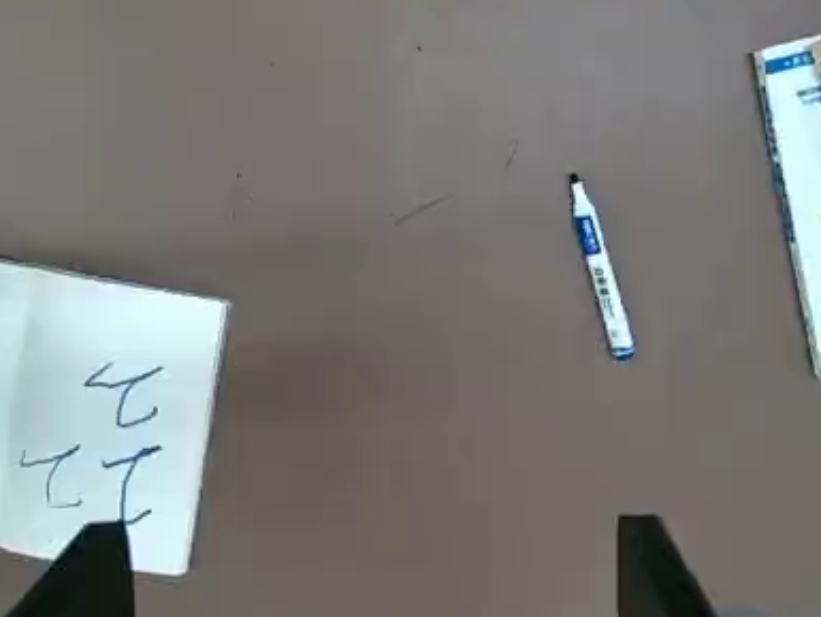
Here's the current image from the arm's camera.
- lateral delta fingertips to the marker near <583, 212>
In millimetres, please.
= 115 right
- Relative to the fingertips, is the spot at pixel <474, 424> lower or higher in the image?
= higher
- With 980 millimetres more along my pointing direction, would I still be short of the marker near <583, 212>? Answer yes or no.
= no
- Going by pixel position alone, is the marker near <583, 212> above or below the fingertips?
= above
